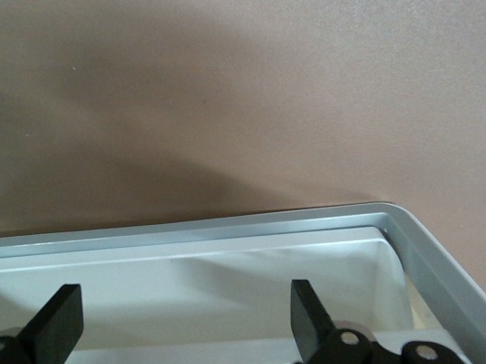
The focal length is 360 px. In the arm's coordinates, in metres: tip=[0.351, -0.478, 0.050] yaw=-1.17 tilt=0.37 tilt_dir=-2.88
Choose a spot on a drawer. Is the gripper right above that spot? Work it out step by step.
Drawer: pixel (190, 230)
Going straight down, the gripper lands at: (194, 251)
Gap right in the picture ~ -0.003 m
Gap up in the picture ~ 0.007 m
Picture right, in the arm's axes = (cos(yaw), sin(yaw)) = (cos(-1.17), sin(-1.17)) = (0.390, -0.921)
Picture up, in the arm's axes = (-sin(yaw), cos(yaw)) = (0.921, 0.390)
Move = gap right * picture right + gap up * picture up = -0.003 * (0.390, -0.921) + 0.007 * (0.921, 0.390) = (0.005, 0.005) m
Goal = tip + move = (0.351, -0.478) + (0.005, 0.005) = (0.356, -0.473) m
Length of the move = sqrt(0.005**2 + 0.005**2) = 0.007 m
Lined up (within 0.02 m)? 0.007 < 0.02, so yes
